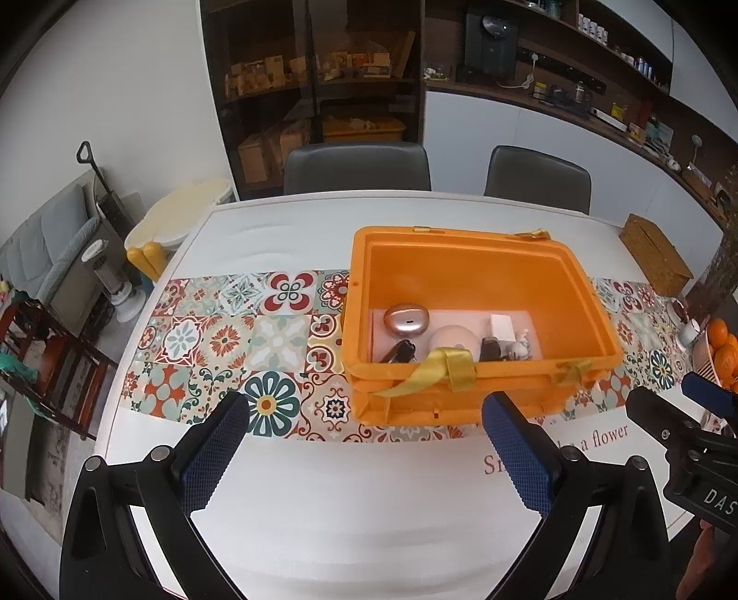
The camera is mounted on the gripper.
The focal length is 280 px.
[request] Is the point at <408, 449> at less than 8.4 inches from the camera? Yes or no?
[reply] no
[request] Is the point at <525, 433> at less than 1 inch from the camera? Yes or no?
[reply] no
[request] Is the point at <370, 124> at less than 66 inches from the camera? Yes or no?
[reply] yes
